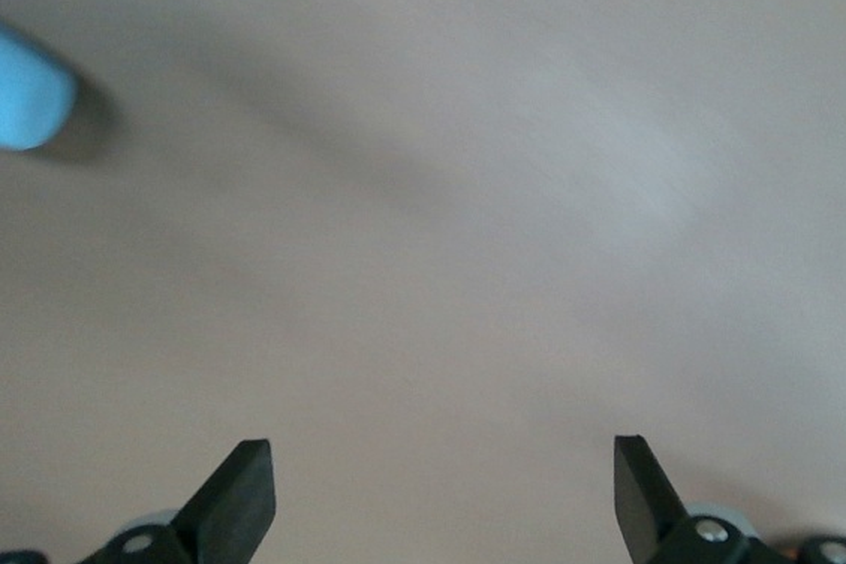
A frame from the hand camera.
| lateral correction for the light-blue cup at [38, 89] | left |
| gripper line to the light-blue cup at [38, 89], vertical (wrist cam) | up by 12.3 centimetres |
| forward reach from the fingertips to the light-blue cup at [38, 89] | 18.0 centimetres |
